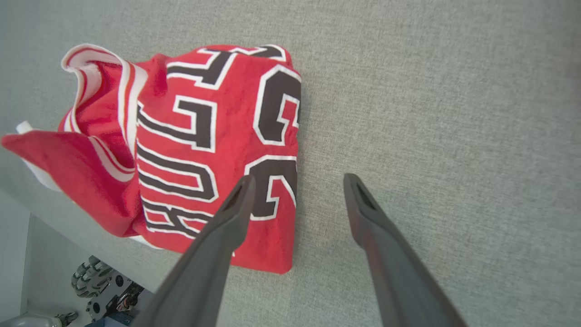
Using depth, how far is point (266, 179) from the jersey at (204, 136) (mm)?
Going straight from point (266, 179) to the jersey at (204, 136) covers 48 mm.
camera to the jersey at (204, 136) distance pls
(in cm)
The distance from the camera to the jersey at (204, 136) is 14 cm.
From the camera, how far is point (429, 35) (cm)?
From the lens, point (429, 35) is about 14 cm away.
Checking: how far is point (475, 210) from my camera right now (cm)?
The distance between the lens and point (475, 210) is 13 cm.
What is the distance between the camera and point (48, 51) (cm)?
The distance between the lens and point (48, 51) is 27 cm.
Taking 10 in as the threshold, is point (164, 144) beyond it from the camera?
no
